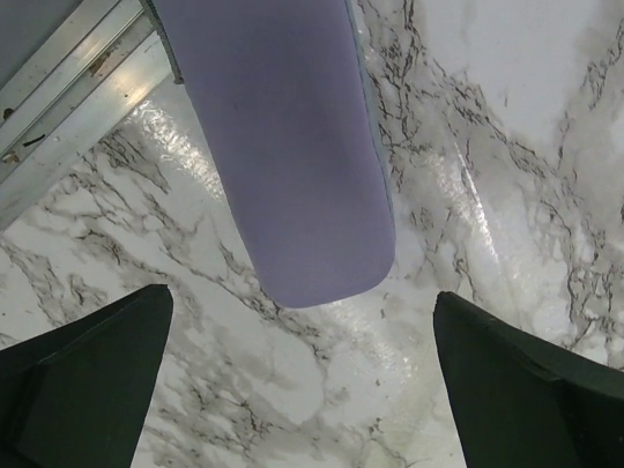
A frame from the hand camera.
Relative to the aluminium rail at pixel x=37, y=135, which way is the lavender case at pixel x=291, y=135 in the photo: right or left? Right
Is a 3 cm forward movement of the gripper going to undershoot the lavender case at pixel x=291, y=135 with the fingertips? Yep
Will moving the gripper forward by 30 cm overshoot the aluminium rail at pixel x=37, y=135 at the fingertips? Yep
